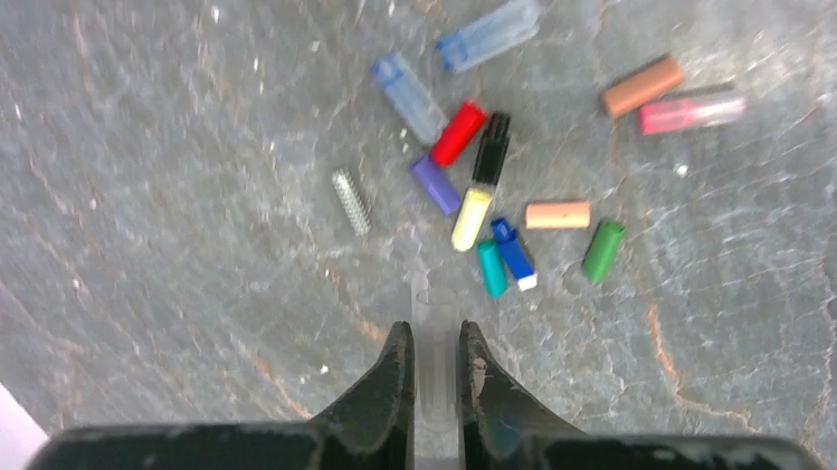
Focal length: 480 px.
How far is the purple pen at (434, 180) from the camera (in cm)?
24.0
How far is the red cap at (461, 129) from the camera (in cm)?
22.3
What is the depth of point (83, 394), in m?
0.415
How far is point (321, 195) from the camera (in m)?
0.264
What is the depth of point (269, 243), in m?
0.288
